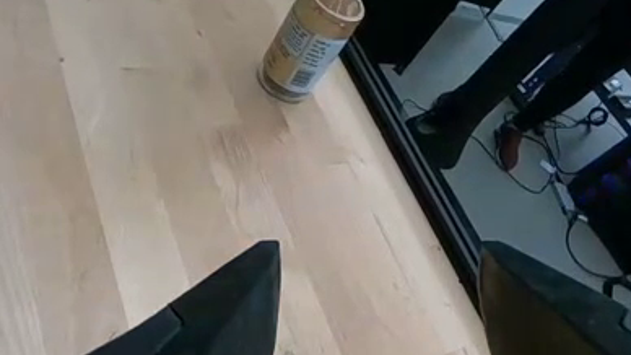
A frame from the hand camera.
Operator: Could you check which is nearer to the camera, the lone cream-topped jar at pixel (304, 36) or point (581, 113)?
Robot: lone cream-topped jar at pixel (304, 36)
Operator: What's the range from the camera to point (212, 18)? In metres, please. Leave out the unit.
Robot: 0.543
Operator: How far away from the viewer does point (38, 230) sit? In metres, please. Leave out the unit.
Robot: 0.340
Operator: Say the depth of point (436, 20). In metres, please. Leave out the unit.
Robot: 2.049
